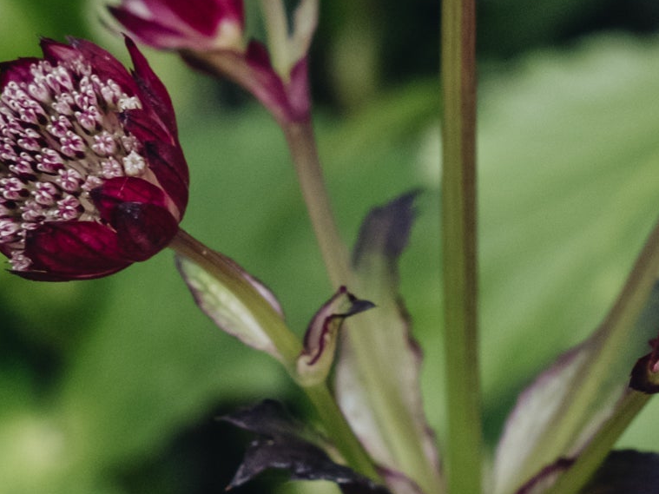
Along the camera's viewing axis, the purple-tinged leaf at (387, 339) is 16 cm out.
